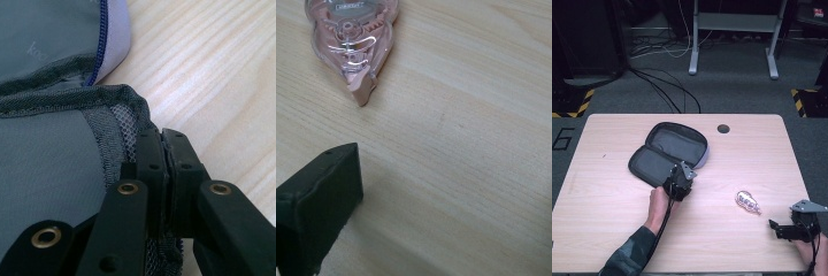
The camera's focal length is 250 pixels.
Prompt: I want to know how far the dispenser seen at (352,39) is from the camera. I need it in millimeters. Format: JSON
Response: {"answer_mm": 132}

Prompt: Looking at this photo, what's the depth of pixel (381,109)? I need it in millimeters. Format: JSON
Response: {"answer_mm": 121}

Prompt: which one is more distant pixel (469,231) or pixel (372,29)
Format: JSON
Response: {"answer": "pixel (372,29)"}

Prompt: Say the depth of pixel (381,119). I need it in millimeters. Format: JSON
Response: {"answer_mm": 118}

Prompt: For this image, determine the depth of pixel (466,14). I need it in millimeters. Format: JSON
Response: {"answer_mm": 147}

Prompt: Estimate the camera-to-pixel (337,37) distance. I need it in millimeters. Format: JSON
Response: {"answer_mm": 133}

